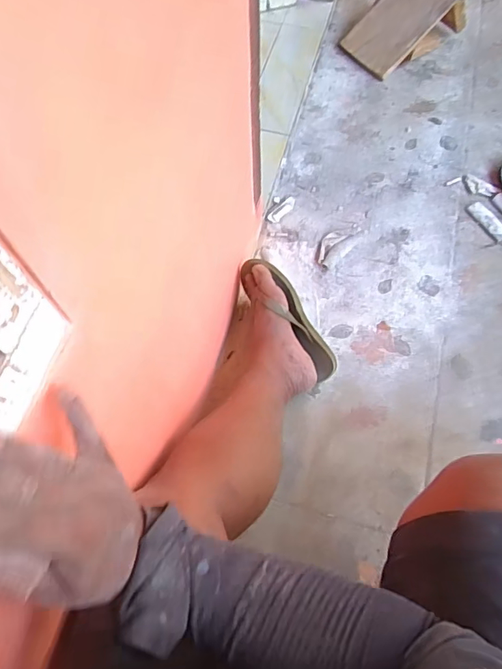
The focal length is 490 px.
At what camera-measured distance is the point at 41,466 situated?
11.68 inches

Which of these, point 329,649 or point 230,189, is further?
point 230,189

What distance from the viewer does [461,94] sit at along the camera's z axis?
1199 mm

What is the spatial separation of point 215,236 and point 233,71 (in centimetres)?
23.5

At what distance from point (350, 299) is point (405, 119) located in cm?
51.8

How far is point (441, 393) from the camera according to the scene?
0.88m

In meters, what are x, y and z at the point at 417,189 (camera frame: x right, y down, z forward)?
(0.368, -0.323, 1.080)

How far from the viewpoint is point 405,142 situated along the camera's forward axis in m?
1.14

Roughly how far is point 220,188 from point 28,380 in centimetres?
50.4

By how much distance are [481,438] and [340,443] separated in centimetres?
23.5

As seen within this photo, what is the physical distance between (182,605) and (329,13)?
148.1 centimetres

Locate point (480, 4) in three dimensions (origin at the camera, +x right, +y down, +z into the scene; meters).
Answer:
(0.636, -0.917, 1.347)

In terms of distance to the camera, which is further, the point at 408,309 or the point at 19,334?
the point at 408,309

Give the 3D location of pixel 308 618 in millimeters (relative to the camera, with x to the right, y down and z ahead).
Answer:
(39, 192, 332)

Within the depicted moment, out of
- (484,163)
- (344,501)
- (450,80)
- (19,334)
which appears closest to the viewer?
(19,334)

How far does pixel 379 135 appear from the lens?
1148 millimetres

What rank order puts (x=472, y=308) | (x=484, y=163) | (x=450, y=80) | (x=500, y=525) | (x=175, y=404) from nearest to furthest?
(x=500, y=525) < (x=175, y=404) < (x=472, y=308) < (x=484, y=163) < (x=450, y=80)

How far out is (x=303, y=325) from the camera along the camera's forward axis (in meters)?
0.86

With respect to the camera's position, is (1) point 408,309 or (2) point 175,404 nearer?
(2) point 175,404

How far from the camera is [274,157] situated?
1088 millimetres

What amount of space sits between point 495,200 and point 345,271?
1.248 ft

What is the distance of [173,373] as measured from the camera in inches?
28.34

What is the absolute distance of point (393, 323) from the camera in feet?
3.09
